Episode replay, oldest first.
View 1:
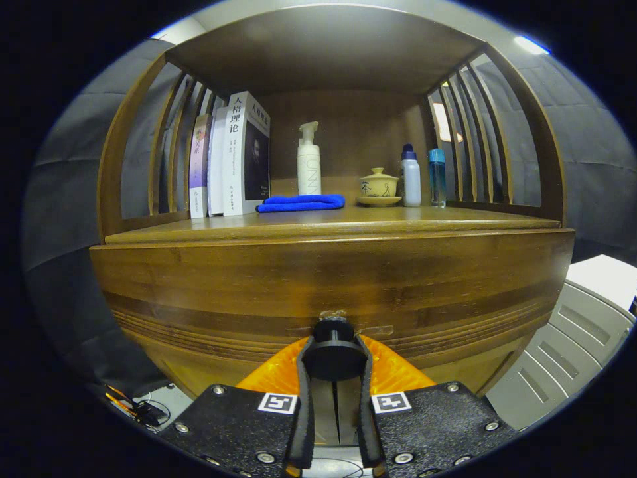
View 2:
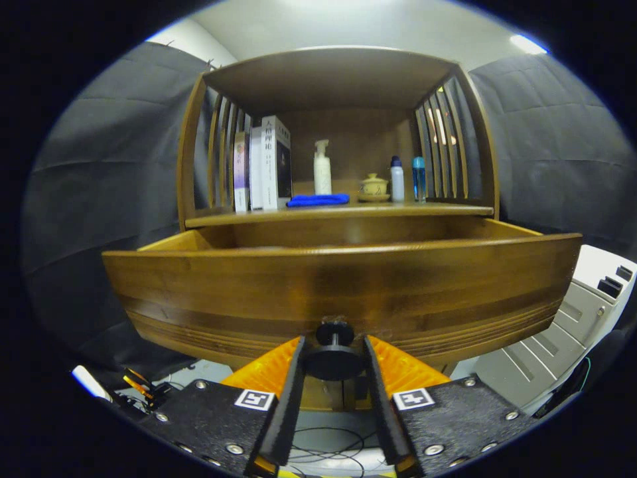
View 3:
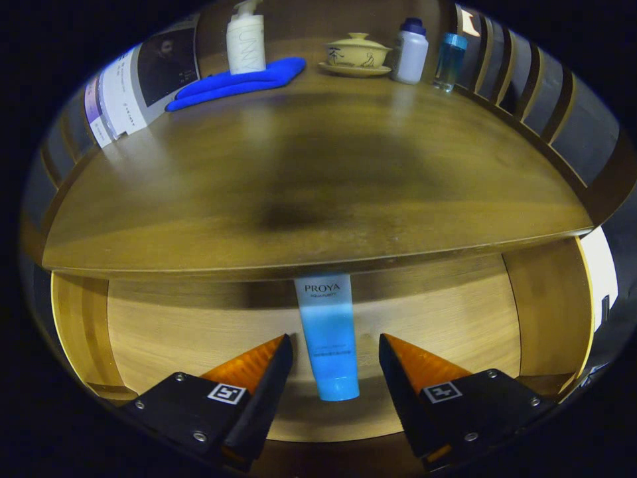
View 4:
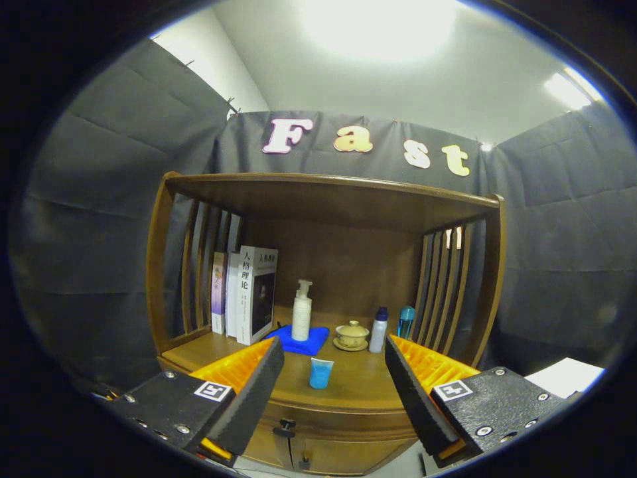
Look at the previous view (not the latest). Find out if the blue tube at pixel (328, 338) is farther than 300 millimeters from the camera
no

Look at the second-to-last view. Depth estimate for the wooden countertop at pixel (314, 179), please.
around 83 millimeters

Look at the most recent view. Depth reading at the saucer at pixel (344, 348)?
around 450 millimeters

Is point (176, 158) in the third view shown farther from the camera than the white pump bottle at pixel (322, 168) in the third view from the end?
no

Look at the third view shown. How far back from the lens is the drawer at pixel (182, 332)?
around 150 millimeters

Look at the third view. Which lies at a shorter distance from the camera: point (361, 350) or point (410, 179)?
point (410, 179)

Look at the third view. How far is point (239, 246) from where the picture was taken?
around 68 millimeters

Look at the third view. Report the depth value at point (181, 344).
around 145 millimeters

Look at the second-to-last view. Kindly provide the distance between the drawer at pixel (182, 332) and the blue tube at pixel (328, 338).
around 137 millimeters

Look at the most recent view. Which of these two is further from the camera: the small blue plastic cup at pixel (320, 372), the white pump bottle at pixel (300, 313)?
the white pump bottle

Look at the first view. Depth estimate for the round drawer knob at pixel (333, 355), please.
around 103 millimeters

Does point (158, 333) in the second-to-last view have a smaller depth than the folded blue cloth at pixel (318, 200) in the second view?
yes

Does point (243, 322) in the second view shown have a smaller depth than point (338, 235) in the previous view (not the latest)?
no

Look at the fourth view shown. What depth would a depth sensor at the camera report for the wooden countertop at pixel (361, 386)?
around 300 millimeters

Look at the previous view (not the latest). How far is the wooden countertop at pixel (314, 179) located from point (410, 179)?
around 40 millimeters

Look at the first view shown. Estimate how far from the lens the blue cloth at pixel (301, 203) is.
around 337 millimeters

